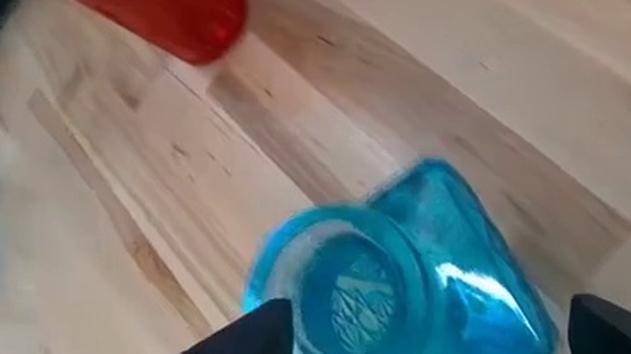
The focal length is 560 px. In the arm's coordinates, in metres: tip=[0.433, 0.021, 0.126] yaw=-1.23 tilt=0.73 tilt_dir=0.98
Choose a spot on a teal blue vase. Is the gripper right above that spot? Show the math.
Teal blue vase: at (395, 310)
Going straight down, the gripper lands at: (498, 324)
Error right in the picture ≈ -0.016 m
Error up in the picture ≈ 0.003 m
Picture right, in the arm's axes = (cos(yaw), sin(yaw)) = (cos(-1.23), sin(-1.23)) = (0.334, -0.942)
Picture up, in the arm's axes = (-sin(yaw), cos(yaw)) = (0.942, 0.334)
Move = error right × picture right + error up × picture up = -0.016 × (0.334, -0.942) + 0.003 × (0.942, 0.334) = (-0.003, 0.016) m
Target = tip + move = (0.433, 0.021) + (-0.003, 0.016) = (0.430, 0.037) m
Length of the move = √((-0.003)² + 0.016²) = 0.016 m
Lined up (within 0.02 m)? 0.016 < 0.02, so yes
